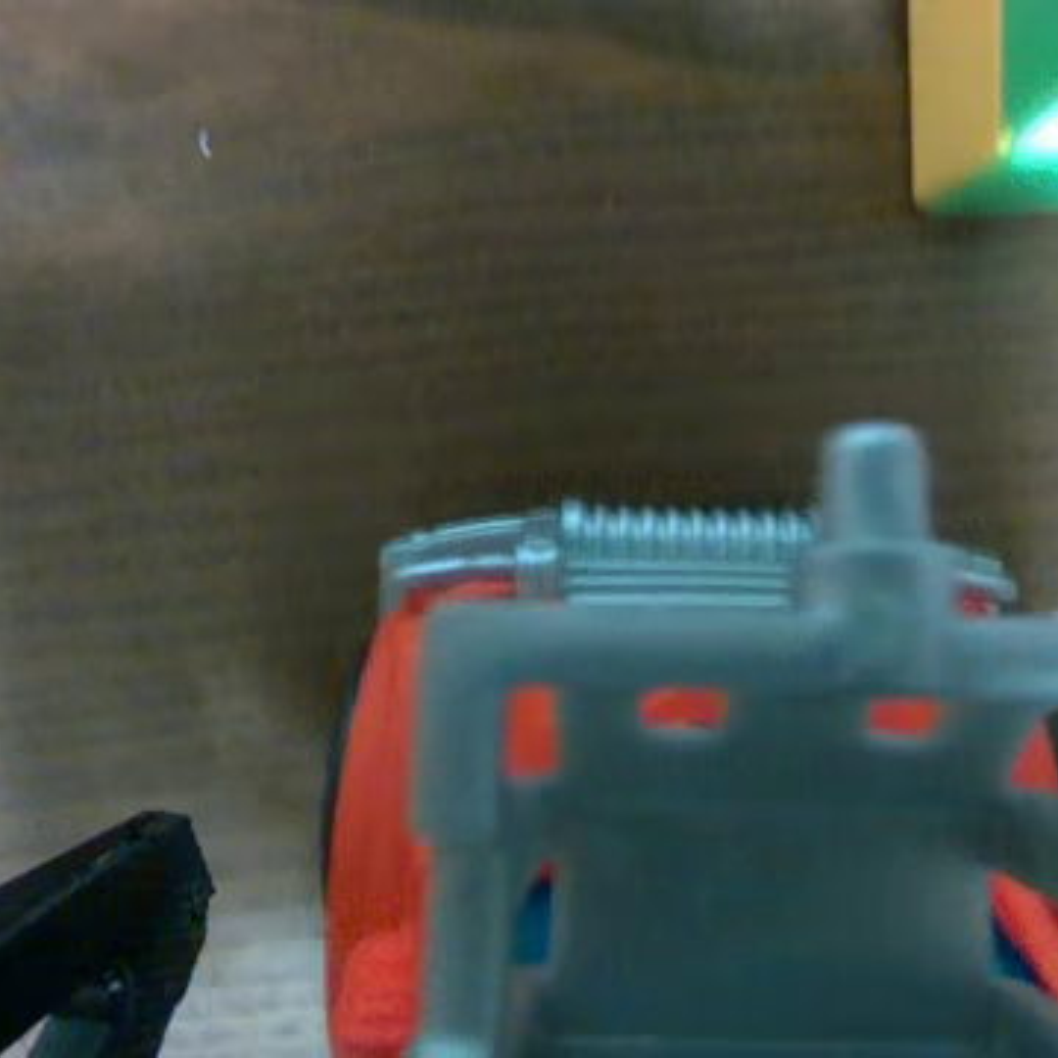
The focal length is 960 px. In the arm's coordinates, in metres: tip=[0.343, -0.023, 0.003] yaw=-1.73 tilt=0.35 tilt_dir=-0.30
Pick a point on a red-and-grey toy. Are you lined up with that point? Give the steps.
Red-and-grey toy: at (377, 853)
Where the gripper would land: (631, 869)
Offset right in the picture: about -0.022 m
Offset up in the picture: about 0.008 m
Picture right, in the arm's axes = (cos(yaw), sin(yaw)) = (cos(-1.73), sin(-1.73)) = (-0.159, -0.987)
Picture up, in the arm's axes = (-sin(yaw), cos(yaw)) = (0.987, -0.159)
Move = offset right * picture right + offset up * picture up = -0.022 * (-0.159, -0.987) + 0.008 * (0.987, -0.159) = (0.011, 0.020) m
Target = tip + move = (0.343, -0.023) + (0.011, 0.020) = (0.354, -0.003) m
Distance to move = sqrt(0.011^2 + 0.020^2) = 0.023 m
Lined up (within 0.02 m)? 0.023 >= 0.02, so no
